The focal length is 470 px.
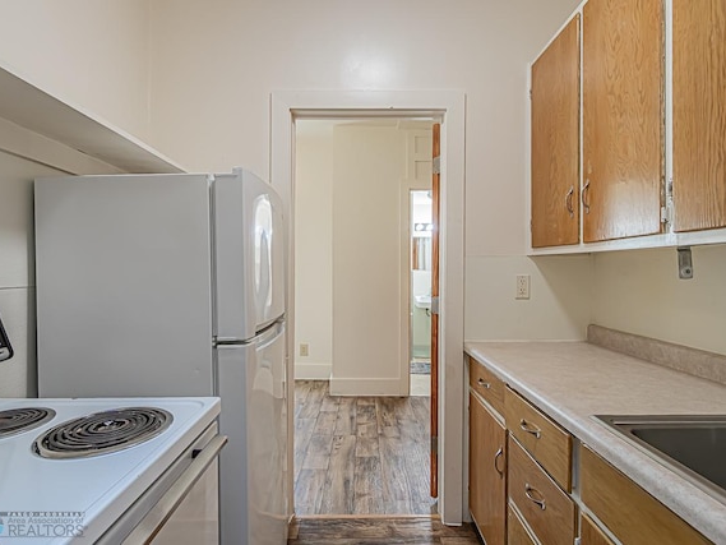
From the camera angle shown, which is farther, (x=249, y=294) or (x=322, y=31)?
(x=322, y=31)

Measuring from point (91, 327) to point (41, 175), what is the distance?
0.49 metres

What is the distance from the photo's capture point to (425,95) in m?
2.19

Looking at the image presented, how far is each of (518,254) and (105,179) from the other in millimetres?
1739

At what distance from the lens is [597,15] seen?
1543mm

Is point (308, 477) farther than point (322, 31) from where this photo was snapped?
Yes

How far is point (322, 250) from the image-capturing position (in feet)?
16.7

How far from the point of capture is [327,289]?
509cm

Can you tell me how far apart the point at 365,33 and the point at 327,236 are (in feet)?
9.92

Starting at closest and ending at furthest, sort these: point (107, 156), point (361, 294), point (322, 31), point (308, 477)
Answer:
point (107, 156)
point (322, 31)
point (308, 477)
point (361, 294)

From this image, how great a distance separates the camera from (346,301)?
14.6 ft

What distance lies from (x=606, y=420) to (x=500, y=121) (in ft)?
5.08

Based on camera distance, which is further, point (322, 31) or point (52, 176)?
point (322, 31)

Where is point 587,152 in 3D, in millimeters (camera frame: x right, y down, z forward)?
(777, -415, 1610)

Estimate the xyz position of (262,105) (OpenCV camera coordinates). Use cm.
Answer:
(-48, -79, 220)

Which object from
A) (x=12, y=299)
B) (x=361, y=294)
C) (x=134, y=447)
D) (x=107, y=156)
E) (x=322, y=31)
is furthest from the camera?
(x=361, y=294)

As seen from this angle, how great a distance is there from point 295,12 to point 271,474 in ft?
6.62

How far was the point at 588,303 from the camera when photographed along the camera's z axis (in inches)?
87.4

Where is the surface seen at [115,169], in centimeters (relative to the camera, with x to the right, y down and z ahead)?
(-95, -40, 179)

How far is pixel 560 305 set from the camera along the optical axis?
222 centimetres

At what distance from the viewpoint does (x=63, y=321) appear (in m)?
1.35

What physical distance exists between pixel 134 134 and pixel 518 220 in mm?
1807

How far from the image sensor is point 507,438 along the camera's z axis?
165cm
